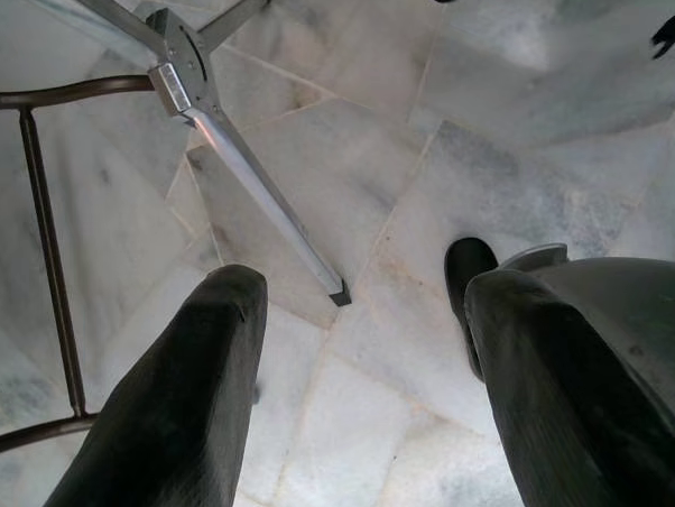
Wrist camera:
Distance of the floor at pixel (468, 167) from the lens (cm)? Somewhere near 59.2 cm.
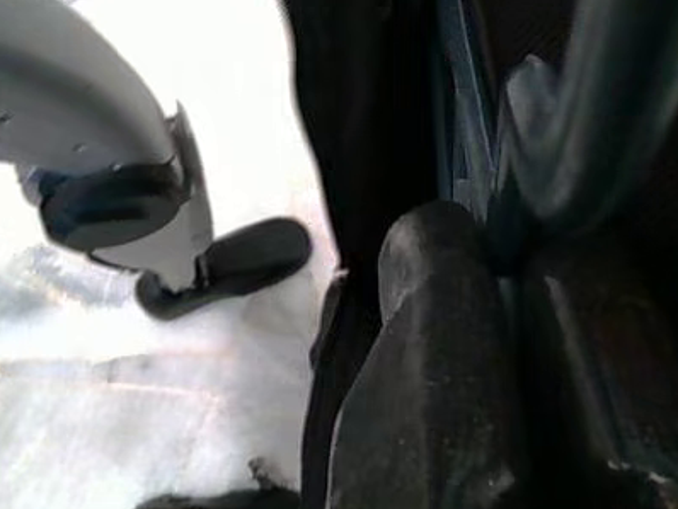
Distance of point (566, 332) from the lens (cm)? Somewhere near 6.2 cm.
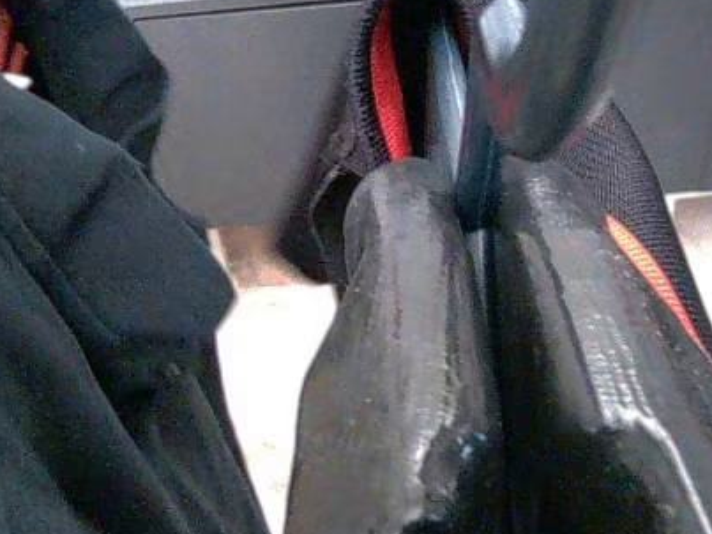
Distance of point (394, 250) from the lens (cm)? Somewhere near 6.9 cm.
